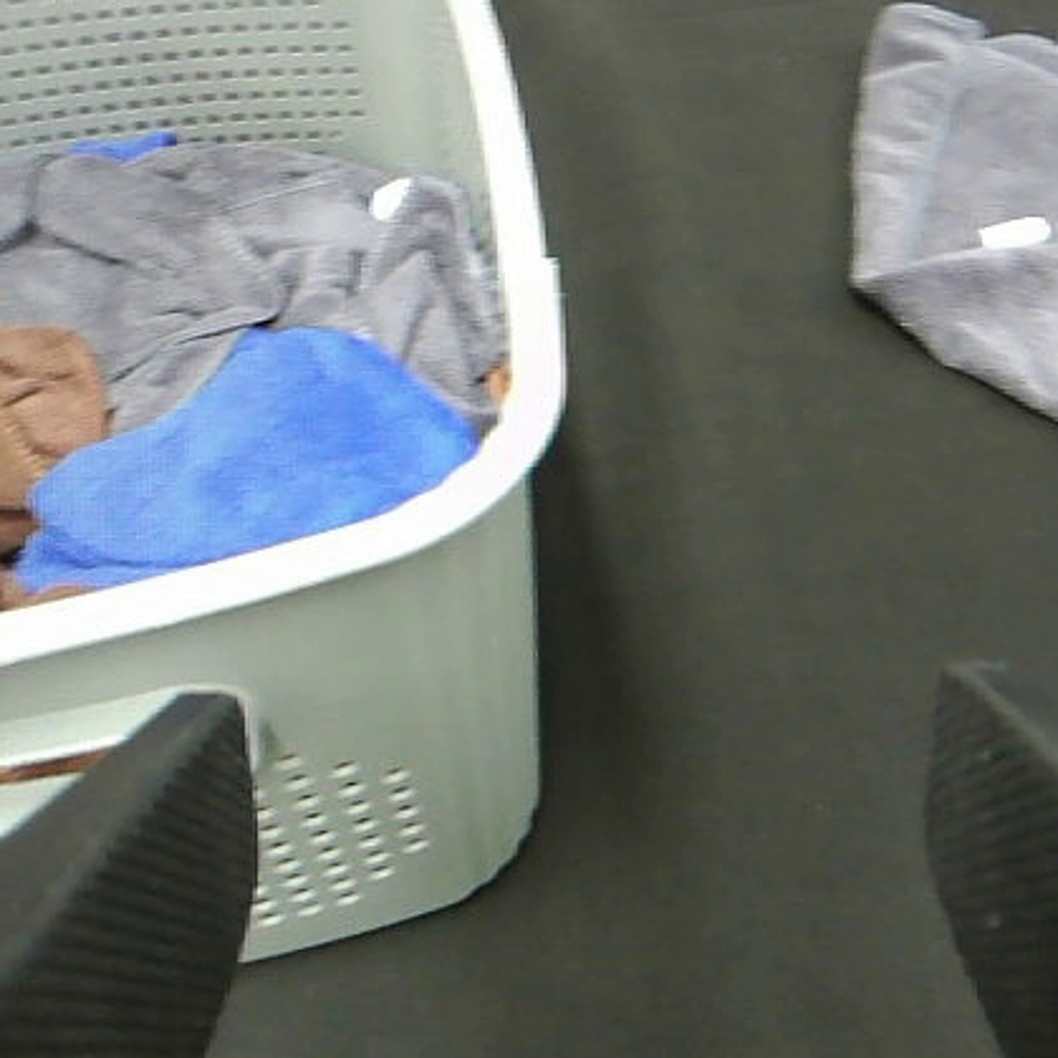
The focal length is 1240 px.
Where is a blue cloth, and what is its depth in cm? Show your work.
Pixel: (314, 433)
Edge pixels: (30, 499), (430, 390)
Size in pixels = √((430 - 30)² + (499 - 390)²) = 415 px
Physical size ≈ 13.5 cm
Distance from the camera = focal length × physical size / size in pixels = 1240 × 13.5 / 415 = 40.3 cm
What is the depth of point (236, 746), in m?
0.115
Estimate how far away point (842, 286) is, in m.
0.549
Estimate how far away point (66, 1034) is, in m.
0.080
